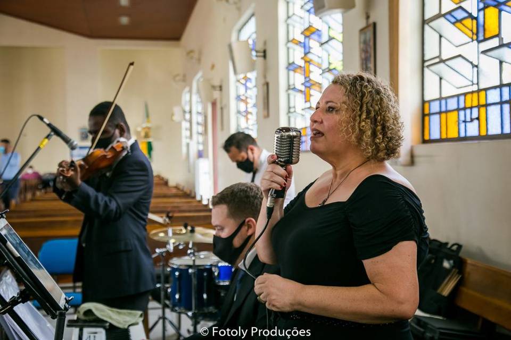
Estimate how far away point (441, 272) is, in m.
2.984
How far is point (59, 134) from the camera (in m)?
3.459
